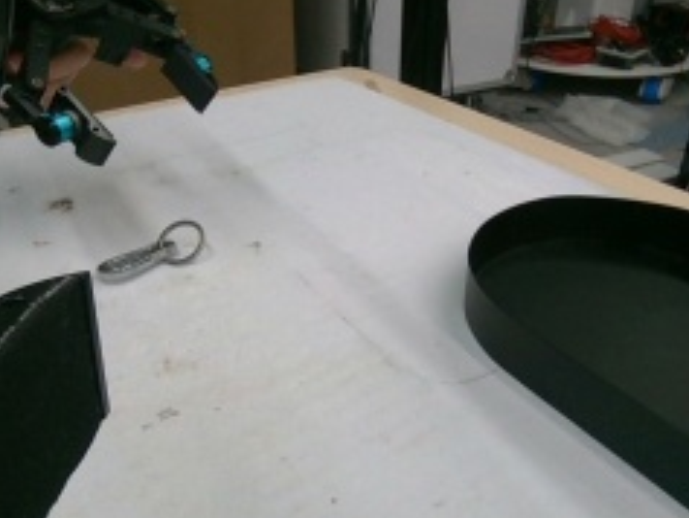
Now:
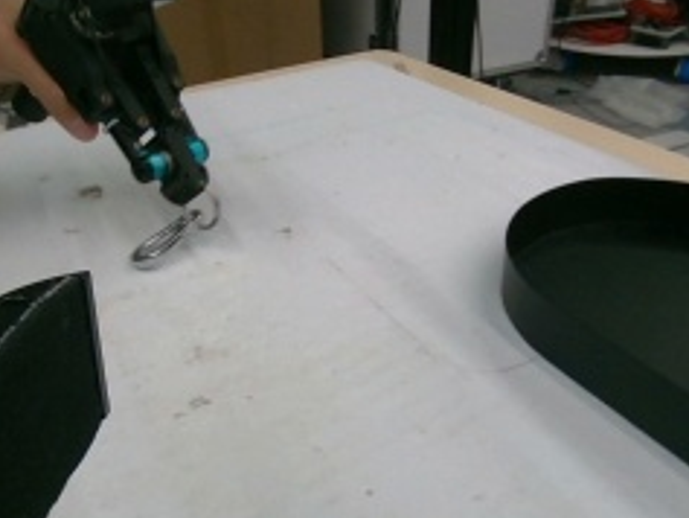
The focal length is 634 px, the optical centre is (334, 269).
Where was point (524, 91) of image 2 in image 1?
[493, 109]
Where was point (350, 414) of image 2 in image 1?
[316, 424]
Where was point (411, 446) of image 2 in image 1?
[375, 455]
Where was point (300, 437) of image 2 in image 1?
[267, 447]
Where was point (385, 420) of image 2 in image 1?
[350, 430]
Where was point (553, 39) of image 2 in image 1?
[522, 58]
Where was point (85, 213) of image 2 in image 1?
[55, 226]
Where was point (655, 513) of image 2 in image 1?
[606, 517]
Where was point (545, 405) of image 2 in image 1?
[504, 415]
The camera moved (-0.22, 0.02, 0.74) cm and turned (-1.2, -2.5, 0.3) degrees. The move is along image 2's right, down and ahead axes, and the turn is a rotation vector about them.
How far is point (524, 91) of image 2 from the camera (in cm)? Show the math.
Match in image 1: (493, 109)
Lens distortion: small
Without the rotation = (493, 109) rotated by (1.2, 2.5, -0.3) degrees = (523, 92)
Shift in x = 523 - 524 = -1 px, too small to triangulate
Depth ≈ 262.2 cm
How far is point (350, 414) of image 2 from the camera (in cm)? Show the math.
Match in image 1: (316, 424)
Lens distortion: small
Without the rotation = (316, 424) rotated by (1.2, 2.5, -0.3) degrees = (344, 410)
Shift in x = 344 - 350 = -6 px, too small to triangulate
Depth ≈ 25.6 cm
